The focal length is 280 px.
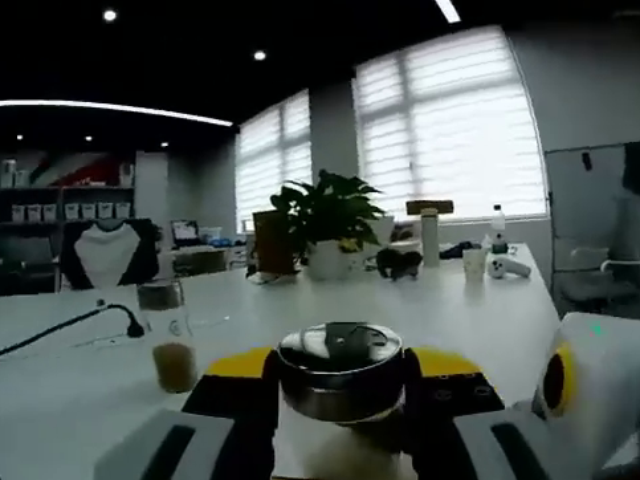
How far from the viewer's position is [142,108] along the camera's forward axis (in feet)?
9.039

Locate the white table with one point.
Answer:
(70, 377)

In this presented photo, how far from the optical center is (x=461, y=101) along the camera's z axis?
77.91 inches

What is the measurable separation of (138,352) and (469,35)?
9.893ft

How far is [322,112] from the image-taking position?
2.997 metres

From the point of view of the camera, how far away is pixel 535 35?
1310mm

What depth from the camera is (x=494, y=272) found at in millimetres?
668

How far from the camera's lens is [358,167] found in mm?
2722

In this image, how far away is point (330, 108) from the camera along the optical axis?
2916 millimetres

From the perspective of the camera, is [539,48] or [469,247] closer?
[469,247]

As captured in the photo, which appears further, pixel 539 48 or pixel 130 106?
pixel 130 106

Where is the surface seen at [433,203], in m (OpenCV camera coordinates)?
(0.745, -0.236, 1.705)

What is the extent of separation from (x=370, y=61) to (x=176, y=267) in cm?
396.2

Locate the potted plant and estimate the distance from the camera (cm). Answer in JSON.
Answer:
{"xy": [329, 218], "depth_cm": 92.1}

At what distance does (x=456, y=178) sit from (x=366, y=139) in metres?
1.022

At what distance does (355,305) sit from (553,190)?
1714 mm

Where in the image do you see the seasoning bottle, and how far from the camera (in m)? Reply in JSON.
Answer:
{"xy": [175, 363], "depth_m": 0.250}

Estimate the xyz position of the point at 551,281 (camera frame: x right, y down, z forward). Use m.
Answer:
(1.562, 0.311, 1.389)

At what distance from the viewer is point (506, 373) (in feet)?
0.755

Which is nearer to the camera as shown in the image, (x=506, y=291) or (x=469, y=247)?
(x=506, y=291)
